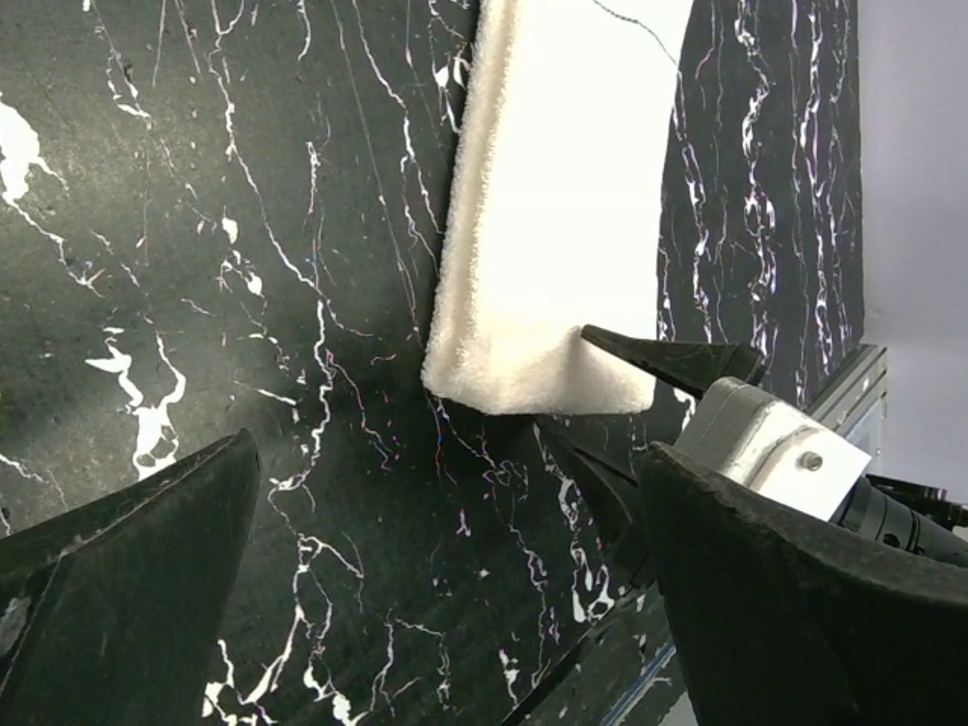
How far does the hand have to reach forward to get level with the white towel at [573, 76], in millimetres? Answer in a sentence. Depth-wise, along the approach, the white towel at [573, 76] lies in front of the fingers by 242 mm.
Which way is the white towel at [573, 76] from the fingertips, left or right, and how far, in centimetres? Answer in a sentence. The off-center distance of the white towel at [573, 76] from the gripper centerline is 6.1 cm right.
